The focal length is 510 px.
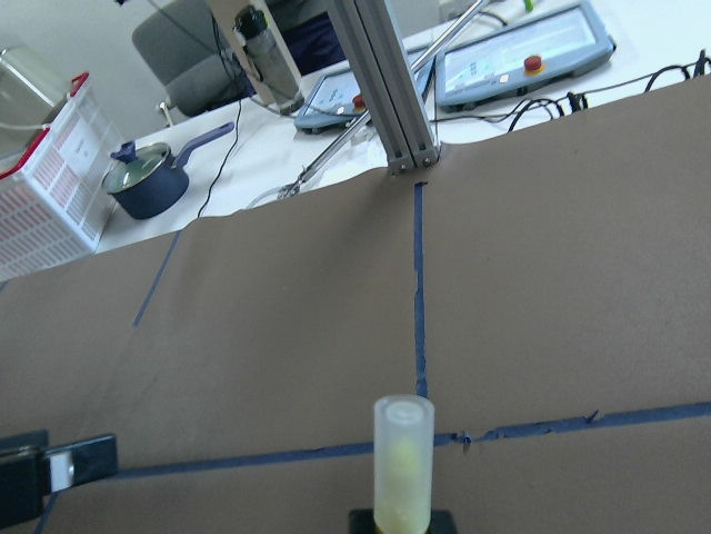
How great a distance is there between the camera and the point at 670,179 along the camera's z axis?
501 mm

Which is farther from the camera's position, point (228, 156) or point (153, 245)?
point (228, 156)

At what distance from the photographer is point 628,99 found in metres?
0.61

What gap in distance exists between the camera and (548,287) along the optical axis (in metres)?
0.47

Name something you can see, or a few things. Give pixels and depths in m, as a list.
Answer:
- white basket (50, 189): 1.020 m

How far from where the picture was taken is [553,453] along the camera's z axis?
0.37 meters

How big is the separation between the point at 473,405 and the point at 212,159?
96.9cm

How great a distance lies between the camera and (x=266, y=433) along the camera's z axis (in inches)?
19.10

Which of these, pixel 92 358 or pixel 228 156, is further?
pixel 228 156

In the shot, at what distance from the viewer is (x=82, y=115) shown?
1.20 metres

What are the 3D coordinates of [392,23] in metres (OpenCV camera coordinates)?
(0.038, -0.257, 0.547)

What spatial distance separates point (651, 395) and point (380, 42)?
1.409ft

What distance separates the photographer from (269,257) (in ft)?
2.22

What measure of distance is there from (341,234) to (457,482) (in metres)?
0.34

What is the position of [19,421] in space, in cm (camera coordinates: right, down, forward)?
(-42.9, 19.8, 65.0)

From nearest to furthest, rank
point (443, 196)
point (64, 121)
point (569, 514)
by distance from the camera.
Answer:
1. point (569, 514)
2. point (443, 196)
3. point (64, 121)

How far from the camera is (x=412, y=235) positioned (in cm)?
59.5

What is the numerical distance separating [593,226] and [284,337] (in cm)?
33.7
